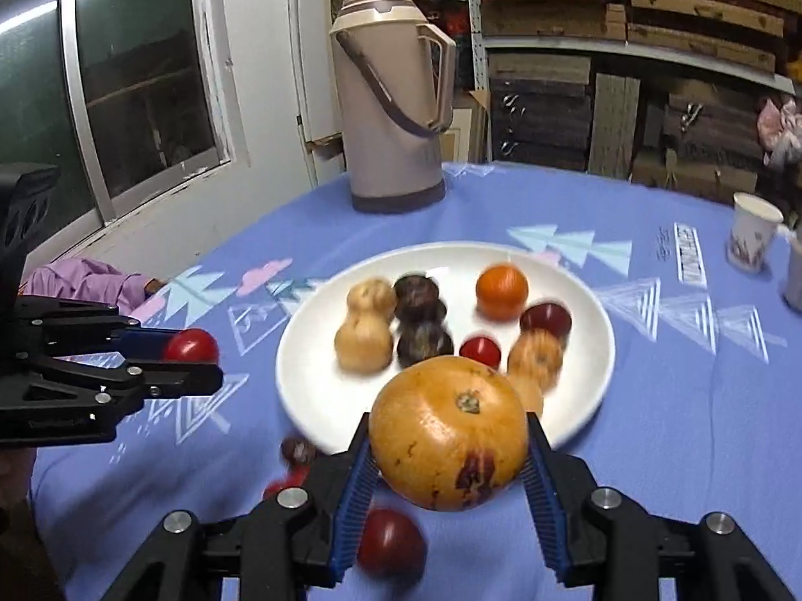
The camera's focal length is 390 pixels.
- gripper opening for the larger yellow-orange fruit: 4.3 cm
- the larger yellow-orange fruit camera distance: 9.3 cm
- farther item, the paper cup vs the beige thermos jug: The beige thermos jug
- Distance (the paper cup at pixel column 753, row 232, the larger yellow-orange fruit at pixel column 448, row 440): 48.2 cm
